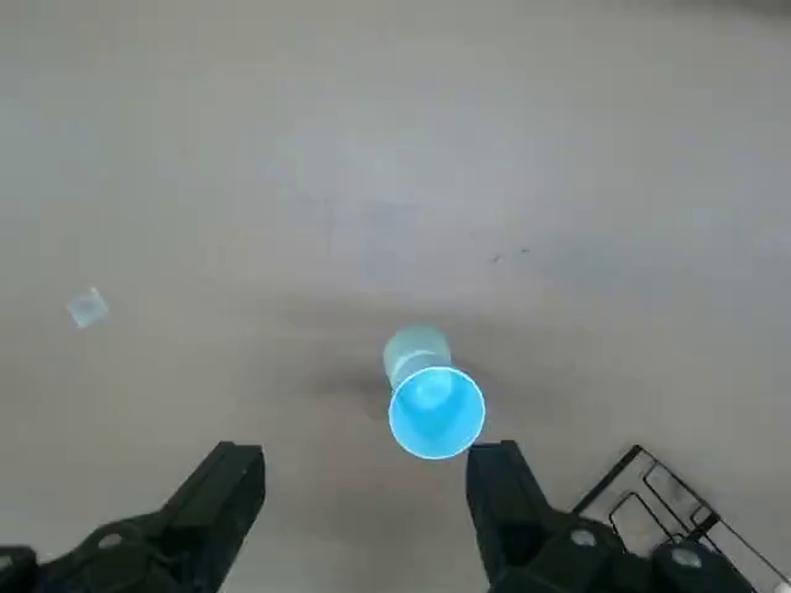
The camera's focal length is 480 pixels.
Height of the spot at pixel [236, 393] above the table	0.0cm
